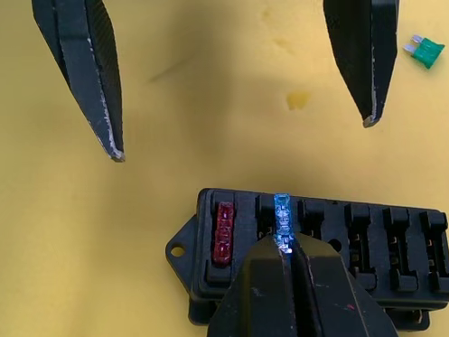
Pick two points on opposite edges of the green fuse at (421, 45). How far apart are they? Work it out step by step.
Actual span ≈ 1.8 cm
Edges: (412, 38), (437, 58)
Span in pixels = √((437 − 412)² + (58 − 38)²) = 32 px
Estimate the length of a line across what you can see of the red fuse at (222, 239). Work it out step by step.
Actual span ≈ 2.0 cm
Edges: (221, 266), (224, 202)
Span in pixels = √((224 − 221)² + (266 − 202)²) = 64 px
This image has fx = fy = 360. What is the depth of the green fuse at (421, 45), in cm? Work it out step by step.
Distance from the camera = focal length × actual span ÷ span in pixels = 360 × 1.8 ÷ 32 = 20.2 cm
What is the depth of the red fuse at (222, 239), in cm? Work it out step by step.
Distance from the camera = focal length × actual span ÷ span in pixels = 360 × 2.0 ÷ 64 = 11.2 cm
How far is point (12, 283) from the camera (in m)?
0.120
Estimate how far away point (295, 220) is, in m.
0.120
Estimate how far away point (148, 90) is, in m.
0.153
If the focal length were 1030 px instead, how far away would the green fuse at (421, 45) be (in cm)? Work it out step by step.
Distance from the camera = focal length × actual span ÷ span in pixels = 1030 × 1.8 ÷ 32 = 57.9 cm
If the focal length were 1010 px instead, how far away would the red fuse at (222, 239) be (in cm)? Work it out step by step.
Distance from the camera = focal length × actual span ÷ span in pixels = 1010 × 2.0 ÷ 64 = 31.6 cm
